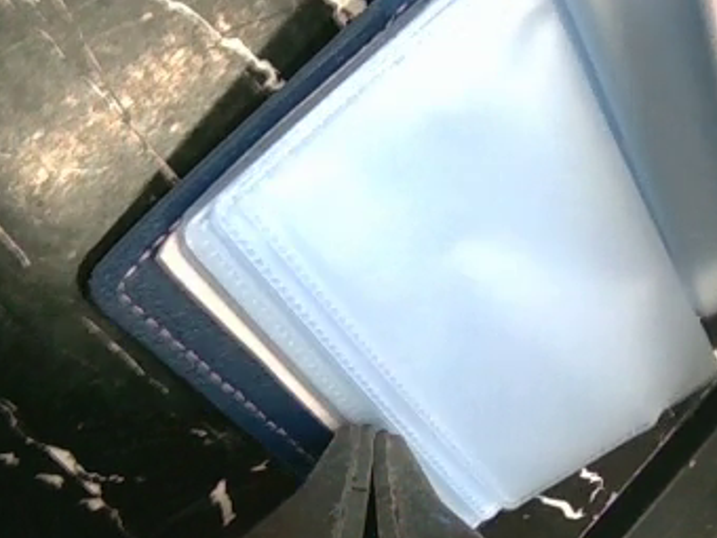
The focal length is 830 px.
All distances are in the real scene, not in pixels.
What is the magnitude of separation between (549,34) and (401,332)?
5.0 cm

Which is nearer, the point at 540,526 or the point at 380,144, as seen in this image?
the point at 380,144

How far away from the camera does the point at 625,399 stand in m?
0.15

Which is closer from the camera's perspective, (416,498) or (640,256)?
(416,498)

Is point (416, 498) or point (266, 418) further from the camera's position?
point (266, 418)

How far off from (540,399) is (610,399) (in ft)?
0.05

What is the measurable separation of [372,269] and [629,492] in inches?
5.21

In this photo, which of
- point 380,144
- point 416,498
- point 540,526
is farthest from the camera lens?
point 540,526

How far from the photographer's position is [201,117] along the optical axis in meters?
0.12

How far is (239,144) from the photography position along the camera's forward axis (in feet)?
0.40

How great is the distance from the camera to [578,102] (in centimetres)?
12.9

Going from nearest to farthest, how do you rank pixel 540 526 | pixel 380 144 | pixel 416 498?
pixel 416 498, pixel 380 144, pixel 540 526

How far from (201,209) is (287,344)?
2.6cm

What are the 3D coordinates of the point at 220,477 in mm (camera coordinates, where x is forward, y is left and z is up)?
(137, 23, -35)

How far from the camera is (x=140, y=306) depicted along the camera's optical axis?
11.8 cm

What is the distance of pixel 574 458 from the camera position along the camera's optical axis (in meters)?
0.16

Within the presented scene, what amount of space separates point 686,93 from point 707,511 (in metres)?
0.17

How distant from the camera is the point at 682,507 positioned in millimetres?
239

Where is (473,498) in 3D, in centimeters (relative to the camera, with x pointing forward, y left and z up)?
(15.7, -2.2, -4.5)

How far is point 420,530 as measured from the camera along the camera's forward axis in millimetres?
92

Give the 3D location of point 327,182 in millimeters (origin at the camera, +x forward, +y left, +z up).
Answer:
(122, 4, 12)

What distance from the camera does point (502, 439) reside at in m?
0.15

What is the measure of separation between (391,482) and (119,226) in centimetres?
5.2
